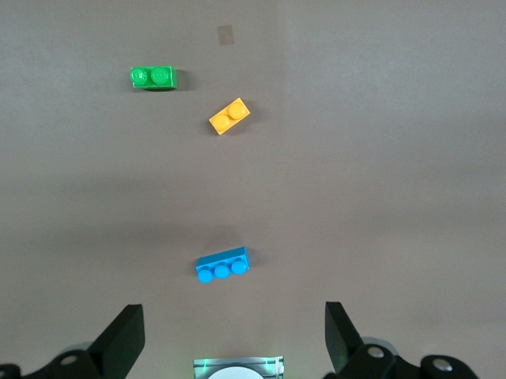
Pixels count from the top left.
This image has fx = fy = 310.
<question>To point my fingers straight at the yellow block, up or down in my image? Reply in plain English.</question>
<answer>To face the yellow block head-on, the arm should shift in its camera frame up.</answer>
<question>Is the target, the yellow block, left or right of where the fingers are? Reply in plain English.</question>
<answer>With respect to the fingers, the yellow block is located on the left.</answer>
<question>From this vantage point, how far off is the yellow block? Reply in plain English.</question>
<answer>The distance between the lens and the yellow block is 49.4 centimeters.</answer>
